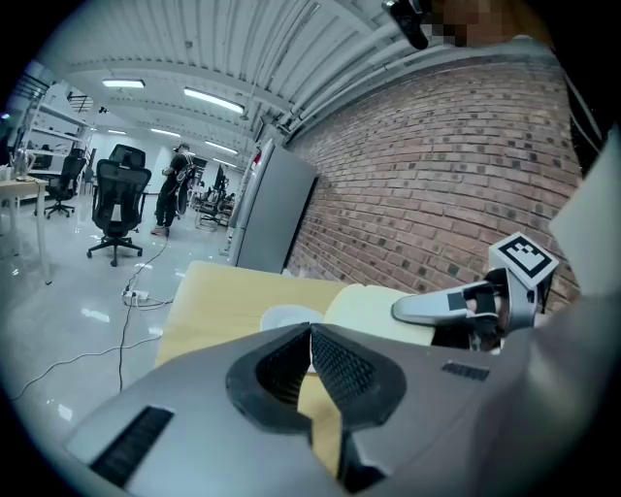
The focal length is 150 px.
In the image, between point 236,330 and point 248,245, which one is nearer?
point 236,330

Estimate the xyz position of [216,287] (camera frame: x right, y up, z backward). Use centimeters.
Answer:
(-20.5, -8.6, -28.3)

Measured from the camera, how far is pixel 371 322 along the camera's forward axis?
150 millimetres

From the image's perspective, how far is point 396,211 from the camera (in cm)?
73.2

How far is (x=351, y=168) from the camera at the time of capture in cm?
109.7

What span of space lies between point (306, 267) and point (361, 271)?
2.111 feet

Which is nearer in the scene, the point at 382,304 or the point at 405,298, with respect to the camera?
the point at 405,298

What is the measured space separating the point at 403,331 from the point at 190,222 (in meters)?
4.799

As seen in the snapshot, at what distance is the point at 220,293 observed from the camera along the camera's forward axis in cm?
27.1

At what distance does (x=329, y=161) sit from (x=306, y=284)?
1391 mm

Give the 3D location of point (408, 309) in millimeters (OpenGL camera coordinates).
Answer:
(99, -62, -127)

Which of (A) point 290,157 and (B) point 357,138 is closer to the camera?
(B) point 357,138

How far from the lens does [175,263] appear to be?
5.337ft

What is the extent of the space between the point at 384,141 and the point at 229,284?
1.241 meters

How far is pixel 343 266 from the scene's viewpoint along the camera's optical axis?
1.002m

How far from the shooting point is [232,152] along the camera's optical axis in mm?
3767

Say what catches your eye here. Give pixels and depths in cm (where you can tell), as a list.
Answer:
- glossy grey floor (59, 310)
- brick wall (427, 185): 59.3 cm

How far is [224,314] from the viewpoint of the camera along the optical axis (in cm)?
22.1
